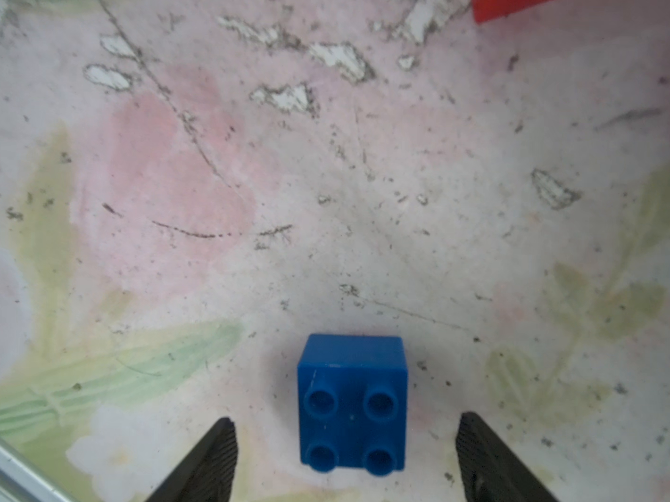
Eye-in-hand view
**For alignment with the dark blue square brick at (352,369), how should the TCP move sideways and vertically in the tool frame?**
0.2cm right, then 2.1cm up

**Find the depth of the dark blue square brick at (352,369).**
8.9cm

